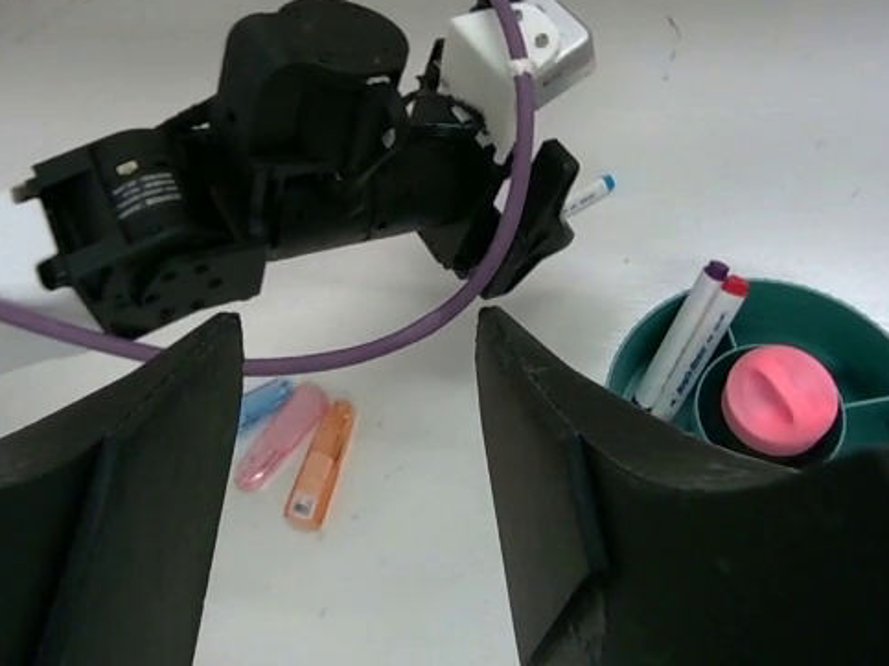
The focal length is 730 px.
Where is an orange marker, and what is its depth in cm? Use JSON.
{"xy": [310, 499], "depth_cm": 48.6}
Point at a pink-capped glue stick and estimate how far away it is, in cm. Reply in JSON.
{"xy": [297, 418], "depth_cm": 51.4}
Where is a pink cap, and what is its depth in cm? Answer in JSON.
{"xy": [779, 403], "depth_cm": 29.1}
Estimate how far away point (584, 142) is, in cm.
54.9
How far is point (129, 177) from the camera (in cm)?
29.2
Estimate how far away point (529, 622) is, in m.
0.096
